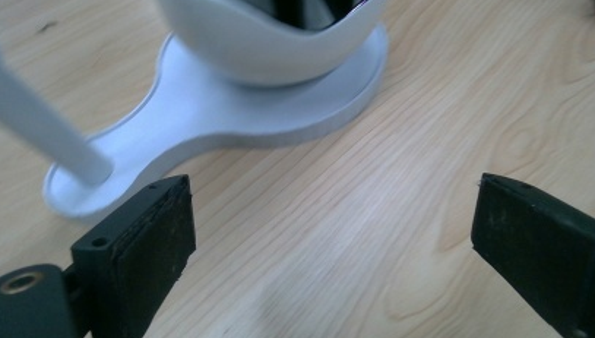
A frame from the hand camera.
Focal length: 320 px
**So how much further back is pixel <370, 139> than pixel <566, 234>, then?**
Pixel <370, 139> is 0.13 m farther back.

**How far do you reckon pixel <212, 56> is from pixel <81, 59>?**
The distance is about 0.17 m.

**Let me know the depth of pixel <212, 56>.**
Close to 0.17 m.

**how much further back is pixel <81, 59> compared to pixel <393, 243>**
Around 0.10 m, I think.

